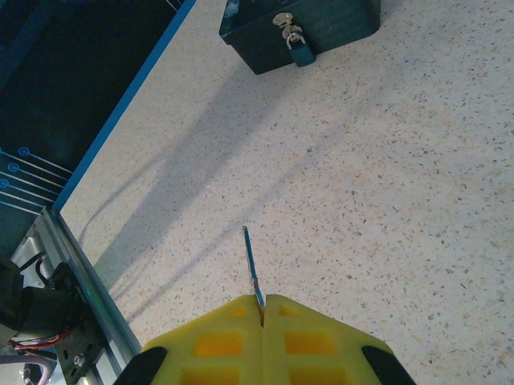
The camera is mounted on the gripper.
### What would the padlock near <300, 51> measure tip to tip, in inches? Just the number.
1.6

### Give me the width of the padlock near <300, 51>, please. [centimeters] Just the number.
2.3

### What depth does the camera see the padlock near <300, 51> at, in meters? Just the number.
0.367

